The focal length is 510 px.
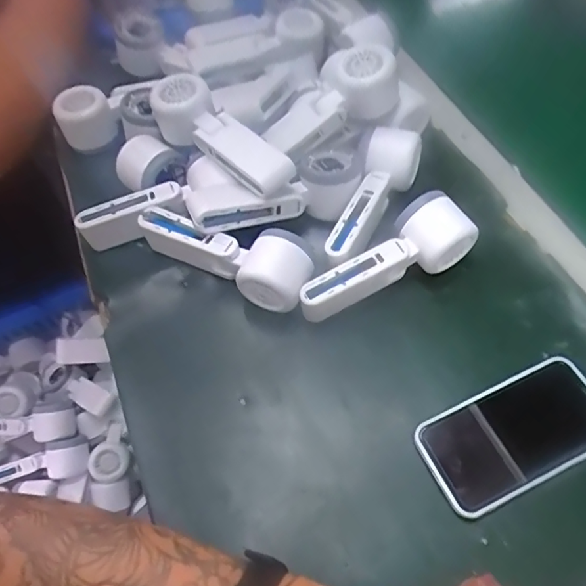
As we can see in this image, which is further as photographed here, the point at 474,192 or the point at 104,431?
the point at 104,431

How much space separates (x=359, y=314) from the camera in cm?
44.3

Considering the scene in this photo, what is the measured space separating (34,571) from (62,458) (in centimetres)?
47.1

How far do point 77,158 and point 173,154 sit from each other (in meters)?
0.125

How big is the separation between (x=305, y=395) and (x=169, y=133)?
27.0 centimetres

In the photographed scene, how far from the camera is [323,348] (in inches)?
17.15

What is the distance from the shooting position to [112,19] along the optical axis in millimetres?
541

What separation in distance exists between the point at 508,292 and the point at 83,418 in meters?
0.607

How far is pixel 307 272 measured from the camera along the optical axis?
42.5cm

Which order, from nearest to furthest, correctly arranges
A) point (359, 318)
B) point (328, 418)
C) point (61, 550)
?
point (61, 550)
point (328, 418)
point (359, 318)

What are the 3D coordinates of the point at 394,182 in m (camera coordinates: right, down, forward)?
(0.096, -0.104, 0.485)

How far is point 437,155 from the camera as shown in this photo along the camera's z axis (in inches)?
21.56

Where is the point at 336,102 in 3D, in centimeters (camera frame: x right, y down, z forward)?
(4.0, -17.5, 46.9)

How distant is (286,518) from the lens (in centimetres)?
37.2

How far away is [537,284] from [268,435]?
0.886 ft

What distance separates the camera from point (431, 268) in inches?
17.61

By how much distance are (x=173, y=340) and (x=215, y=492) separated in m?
0.137

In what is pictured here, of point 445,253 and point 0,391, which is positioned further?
point 0,391

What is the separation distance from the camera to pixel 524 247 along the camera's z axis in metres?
0.471

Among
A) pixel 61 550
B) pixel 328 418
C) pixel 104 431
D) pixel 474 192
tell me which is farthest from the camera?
pixel 104 431

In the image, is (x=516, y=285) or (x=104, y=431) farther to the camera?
(x=104, y=431)

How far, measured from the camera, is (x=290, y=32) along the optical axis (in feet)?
1.917

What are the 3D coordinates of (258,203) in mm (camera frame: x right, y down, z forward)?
(-29, -76, 437)
